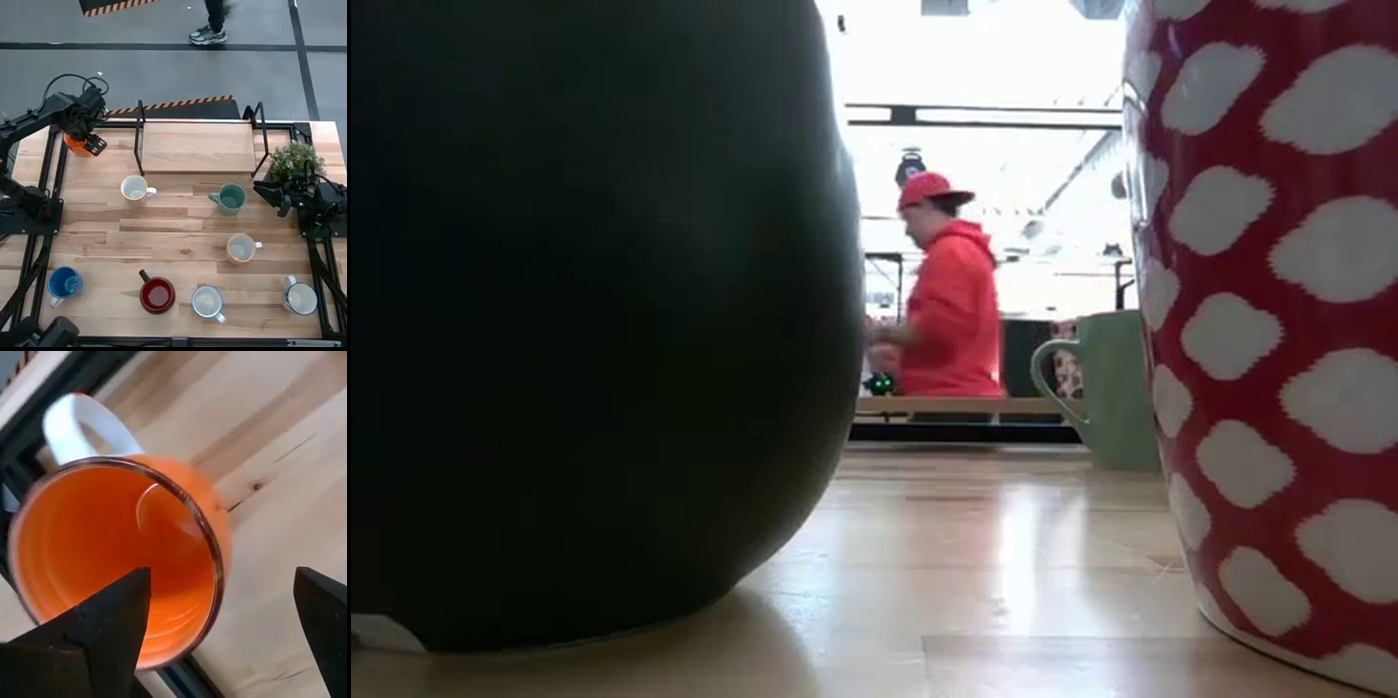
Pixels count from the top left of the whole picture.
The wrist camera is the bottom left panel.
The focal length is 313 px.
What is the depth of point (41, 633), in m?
0.062
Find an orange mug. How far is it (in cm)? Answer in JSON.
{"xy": [119, 558], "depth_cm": 19.4}
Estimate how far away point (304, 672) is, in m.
0.229
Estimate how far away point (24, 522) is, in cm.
12.1
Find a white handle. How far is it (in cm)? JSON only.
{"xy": [77, 433], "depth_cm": 12.4}
